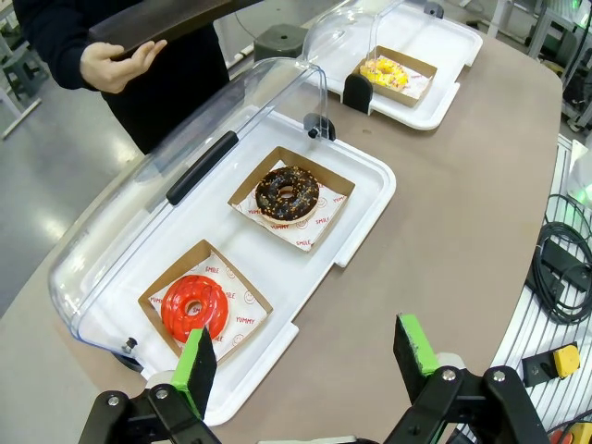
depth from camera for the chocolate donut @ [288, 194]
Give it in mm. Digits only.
484
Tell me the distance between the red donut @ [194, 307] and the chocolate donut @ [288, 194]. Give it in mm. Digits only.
206
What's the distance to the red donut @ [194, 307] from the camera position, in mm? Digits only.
418
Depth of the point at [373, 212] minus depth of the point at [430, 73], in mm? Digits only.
-145
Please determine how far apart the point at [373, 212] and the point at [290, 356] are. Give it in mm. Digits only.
229
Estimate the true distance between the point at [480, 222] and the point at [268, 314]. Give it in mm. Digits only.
357
